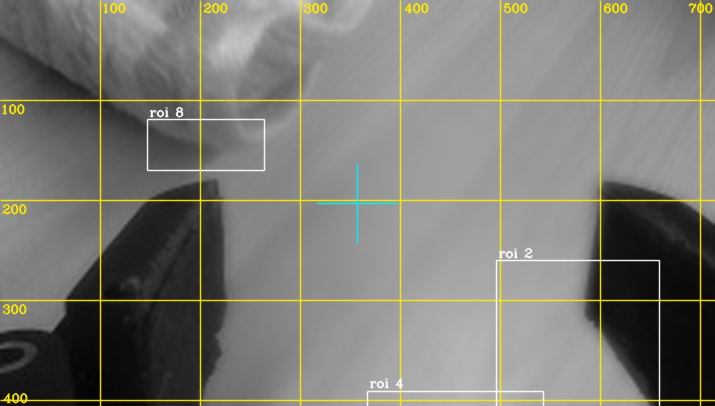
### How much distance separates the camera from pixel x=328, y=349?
0.163 m.

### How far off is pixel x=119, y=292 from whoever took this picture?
0.072 m.

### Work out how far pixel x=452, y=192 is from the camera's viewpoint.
0.199 m.

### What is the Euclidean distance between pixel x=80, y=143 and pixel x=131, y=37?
0.048 m.

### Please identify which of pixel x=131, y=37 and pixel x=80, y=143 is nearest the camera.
Pixel x=131, y=37.

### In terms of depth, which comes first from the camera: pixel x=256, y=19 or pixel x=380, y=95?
Pixel x=256, y=19.

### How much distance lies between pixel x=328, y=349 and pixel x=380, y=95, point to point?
0.082 m.

